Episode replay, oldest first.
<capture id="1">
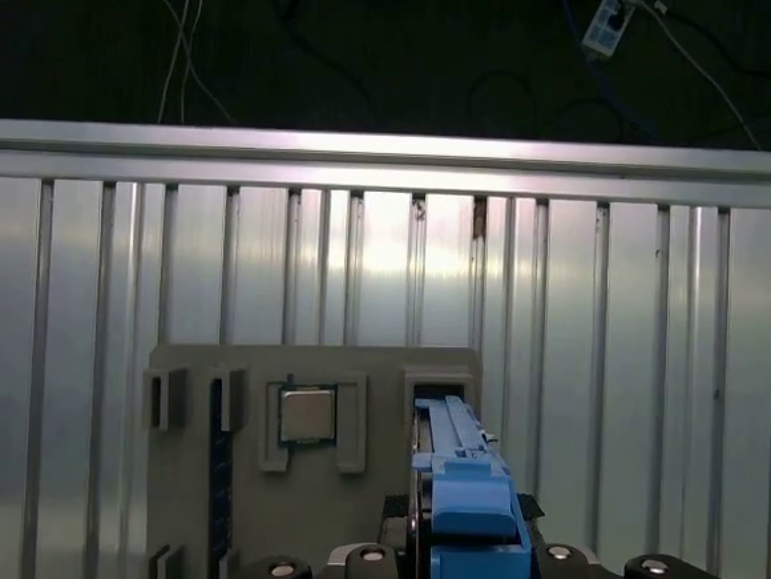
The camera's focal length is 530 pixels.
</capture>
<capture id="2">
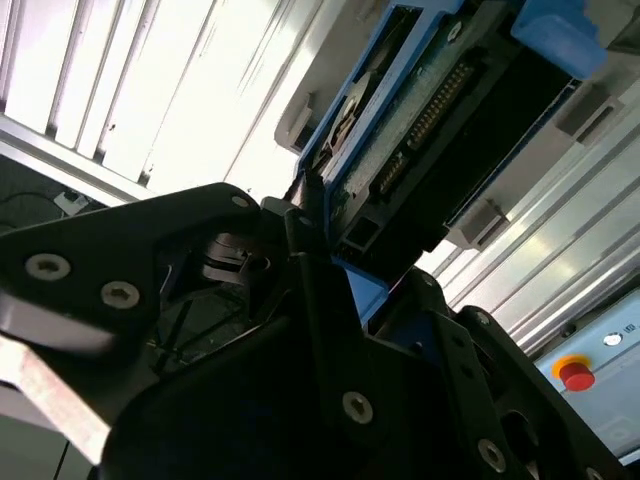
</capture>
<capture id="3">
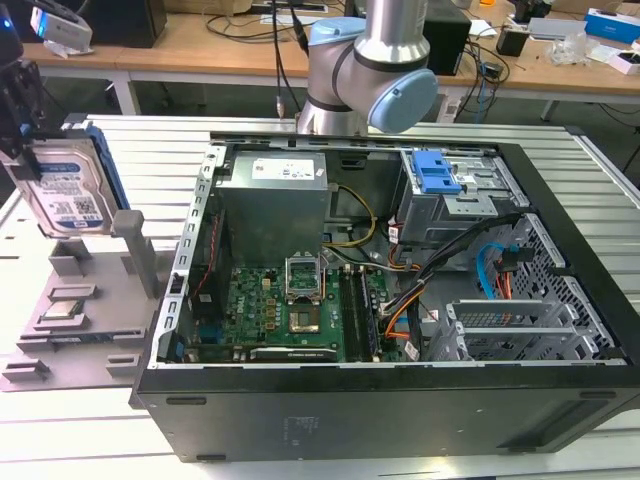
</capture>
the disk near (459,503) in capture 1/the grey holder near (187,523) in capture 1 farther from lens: the grey holder
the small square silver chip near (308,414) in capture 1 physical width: 3.3 cm
